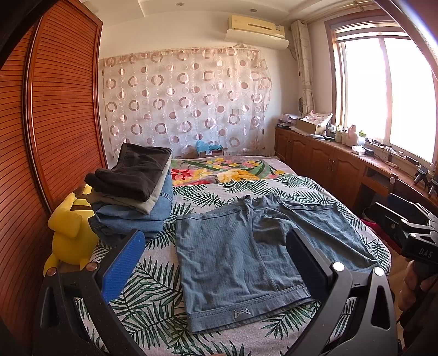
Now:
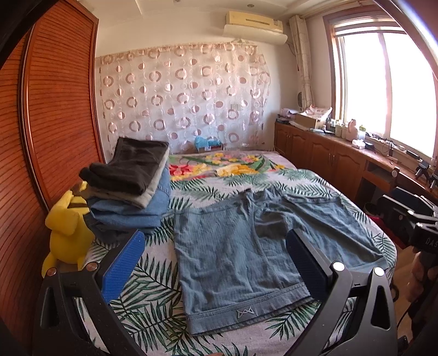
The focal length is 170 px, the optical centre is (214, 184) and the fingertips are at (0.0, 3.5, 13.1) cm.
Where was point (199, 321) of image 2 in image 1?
[199, 320]
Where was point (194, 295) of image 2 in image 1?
[195, 296]
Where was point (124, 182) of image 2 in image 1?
[129, 188]
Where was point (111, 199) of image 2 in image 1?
[117, 205]
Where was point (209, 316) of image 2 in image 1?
[209, 315]
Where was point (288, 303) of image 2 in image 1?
[283, 305]
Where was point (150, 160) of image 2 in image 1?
[154, 167]
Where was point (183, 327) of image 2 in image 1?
[183, 326]
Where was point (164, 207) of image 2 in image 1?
[167, 212]
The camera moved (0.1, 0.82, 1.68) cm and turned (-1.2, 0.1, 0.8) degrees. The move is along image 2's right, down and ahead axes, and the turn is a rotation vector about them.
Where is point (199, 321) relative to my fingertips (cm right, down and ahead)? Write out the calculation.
Match in image 1: (199, 320)
Lens distortion: too large to triangulate
Depth ≈ 16.1 cm
Right of the camera ≈ -1.9 cm
Down from the camera ≈ 17.2 cm
Offset = (right, down, depth) − fingertips = (-1.9, 17.2, 16.1) − (0.0, 3.5, 13.1) = (-1.9, 13.7, 3.0) cm
Would closing now pinch that exact spot? no
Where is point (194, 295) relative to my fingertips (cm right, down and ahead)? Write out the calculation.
Match in image 1: (195, 296)
Lens distortion: too large to triangulate
Depth ≈ 19.9 cm
Right of the camera ≈ -2.8 cm
Down from the camera ≈ 15.5 cm
Offset = (right, down, depth) − fingertips = (-2.8, 15.5, 19.9) − (0.0, 3.5, 13.1) = (-2.8, 12.0, 6.8) cm
Would closing now pinch that exact spot? no
